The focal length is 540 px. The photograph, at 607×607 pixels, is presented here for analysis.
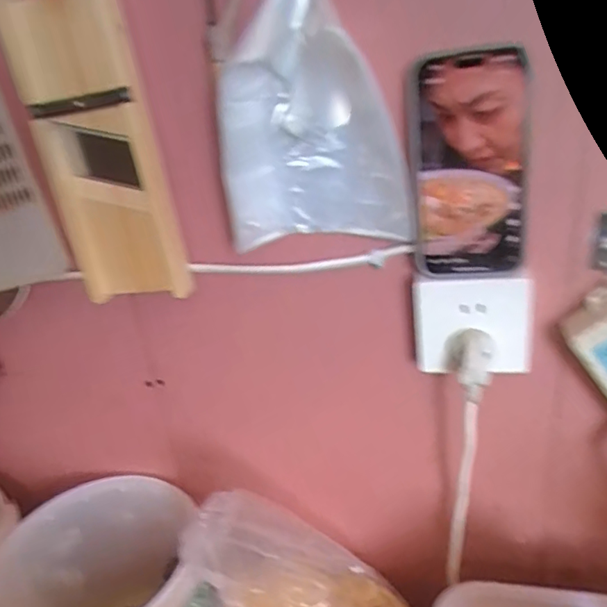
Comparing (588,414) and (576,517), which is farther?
(576,517)

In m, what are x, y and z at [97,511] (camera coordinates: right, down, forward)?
(-0.249, 0.251, 0.647)

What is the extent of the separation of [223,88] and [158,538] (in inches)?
21.17

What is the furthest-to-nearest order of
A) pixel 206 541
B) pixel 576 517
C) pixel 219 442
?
pixel 219 442
pixel 576 517
pixel 206 541

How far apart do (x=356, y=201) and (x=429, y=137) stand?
7.5 cm

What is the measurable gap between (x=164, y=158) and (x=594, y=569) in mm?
592

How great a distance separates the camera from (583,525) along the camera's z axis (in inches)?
20.97

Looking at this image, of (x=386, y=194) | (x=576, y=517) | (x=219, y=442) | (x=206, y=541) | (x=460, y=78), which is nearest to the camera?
(x=460, y=78)

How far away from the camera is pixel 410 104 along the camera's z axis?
0.39 m

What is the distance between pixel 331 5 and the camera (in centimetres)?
35.4

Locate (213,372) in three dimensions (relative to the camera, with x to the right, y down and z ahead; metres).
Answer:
(-0.092, 0.071, 0.550)

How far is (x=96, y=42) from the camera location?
1.287ft

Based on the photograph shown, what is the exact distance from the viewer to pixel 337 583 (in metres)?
0.56

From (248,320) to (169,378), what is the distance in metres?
0.14

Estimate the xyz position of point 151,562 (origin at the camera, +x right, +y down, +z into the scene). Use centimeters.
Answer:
(-18.5, 31.6, 65.4)

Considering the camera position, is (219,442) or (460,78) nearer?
(460,78)

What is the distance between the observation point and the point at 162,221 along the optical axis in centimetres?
47.7

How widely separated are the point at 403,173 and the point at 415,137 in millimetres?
28

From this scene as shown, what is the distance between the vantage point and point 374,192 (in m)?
0.43

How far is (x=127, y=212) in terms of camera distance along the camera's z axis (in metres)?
0.48

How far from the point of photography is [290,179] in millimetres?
429

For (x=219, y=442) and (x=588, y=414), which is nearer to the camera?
(x=588, y=414)

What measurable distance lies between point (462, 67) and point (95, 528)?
24.88 inches
